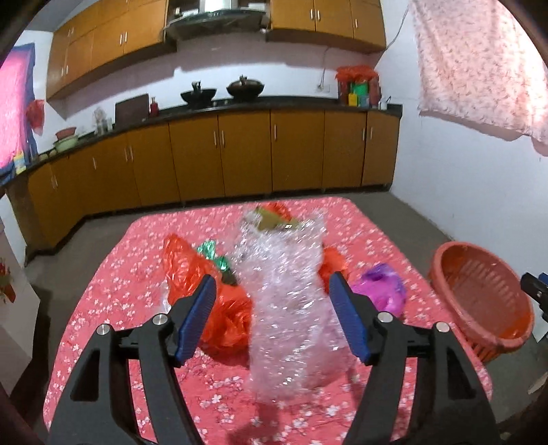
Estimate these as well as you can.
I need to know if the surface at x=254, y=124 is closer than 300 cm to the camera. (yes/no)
Yes
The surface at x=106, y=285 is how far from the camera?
Around 0.257 m
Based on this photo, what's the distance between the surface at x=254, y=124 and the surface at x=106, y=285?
Around 1.413 m
